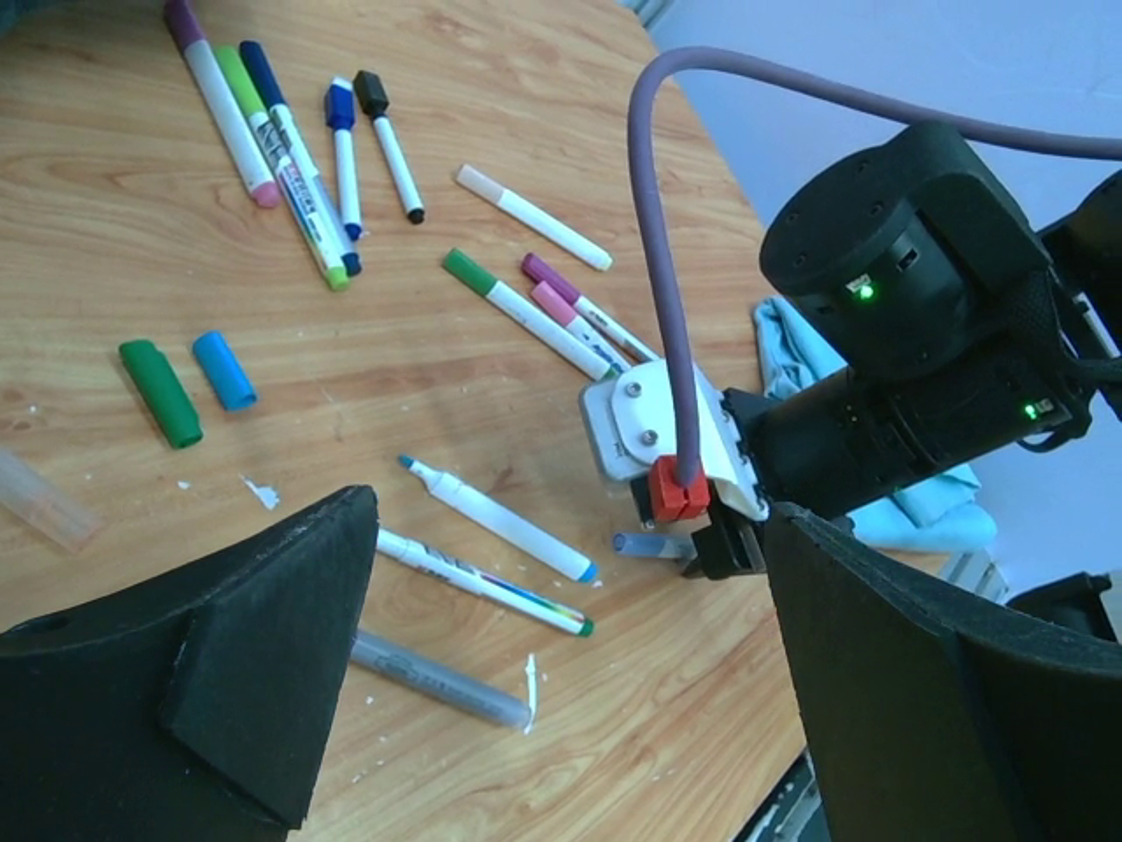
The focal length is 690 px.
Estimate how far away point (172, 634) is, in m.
0.07
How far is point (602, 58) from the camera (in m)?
0.68
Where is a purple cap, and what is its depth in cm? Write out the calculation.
Location: (535, 267)
Opposite edges: (522, 259), (576, 299)
Apparent span = sqrt((576 - 522)**2 + (299 - 259)**2) = 67 px
True span ~ 4.2 cm
Depth = focal length * true span / apparent span = 690 * 4.2 / 67 = 43.3 cm
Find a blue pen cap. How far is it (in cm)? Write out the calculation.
Location: (235, 393)
Opposite edges: (203, 334), (244, 408)
Apparent span = sqrt((244 - 203)**2 + (408 - 334)**2) = 85 px
True span ~ 3.3 cm
Depth = focal length * true span / apparent span = 690 * 3.3 / 85 = 26.8 cm
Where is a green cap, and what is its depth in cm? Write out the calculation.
Location: (477, 279)
Opposite edges: (448, 256), (491, 289)
Apparent span = sqrt((491 - 448)**2 + (289 - 256)**2) = 54 px
True span ~ 3.0 cm
Depth = focal length * true span / apparent span = 690 * 3.0 / 54 = 38.3 cm
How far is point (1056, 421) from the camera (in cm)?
24.1
